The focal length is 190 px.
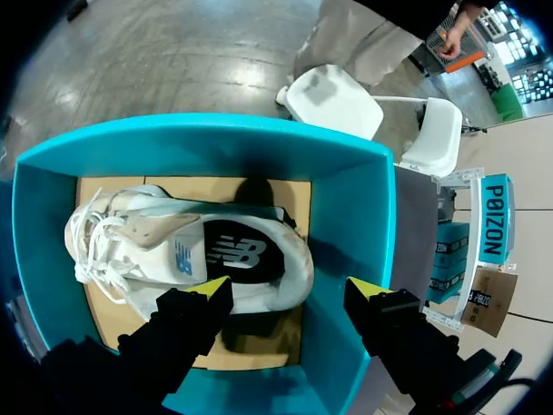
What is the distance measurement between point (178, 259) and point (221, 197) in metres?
0.100

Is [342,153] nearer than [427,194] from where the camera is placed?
Yes

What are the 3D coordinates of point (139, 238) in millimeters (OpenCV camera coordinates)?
(-99, 22, 111)

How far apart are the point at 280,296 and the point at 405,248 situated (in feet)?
0.934

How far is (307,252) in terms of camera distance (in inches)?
4.55

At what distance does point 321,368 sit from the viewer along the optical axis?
0.537 feet

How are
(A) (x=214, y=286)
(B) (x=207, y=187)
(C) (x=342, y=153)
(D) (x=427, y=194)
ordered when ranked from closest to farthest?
(A) (x=214, y=286) < (C) (x=342, y=153) < (B) (x=207, y=187) < (D) (x=427, y=194)

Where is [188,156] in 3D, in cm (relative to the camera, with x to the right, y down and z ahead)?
(-6.8, -3.9, 13.3)

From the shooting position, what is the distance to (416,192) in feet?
0.965

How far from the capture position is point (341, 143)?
3.95 inches

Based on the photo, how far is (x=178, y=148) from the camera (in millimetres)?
112

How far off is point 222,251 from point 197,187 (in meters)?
0.086

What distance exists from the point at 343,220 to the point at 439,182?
0.350 metres

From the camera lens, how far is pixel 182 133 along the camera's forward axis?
3.49 inches

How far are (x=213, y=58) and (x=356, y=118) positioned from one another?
3.210 ft

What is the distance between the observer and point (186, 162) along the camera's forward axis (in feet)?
0.488

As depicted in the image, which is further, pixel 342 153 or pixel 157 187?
pixel 157 187

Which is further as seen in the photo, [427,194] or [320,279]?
[427,194]

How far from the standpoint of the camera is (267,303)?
125mm

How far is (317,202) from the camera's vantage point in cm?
21.6

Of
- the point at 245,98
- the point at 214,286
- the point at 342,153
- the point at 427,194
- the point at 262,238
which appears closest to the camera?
the point at 214,286

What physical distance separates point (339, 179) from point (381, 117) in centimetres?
79.1

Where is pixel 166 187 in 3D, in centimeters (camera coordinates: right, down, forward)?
(-13.2, -2.4, 20.1)
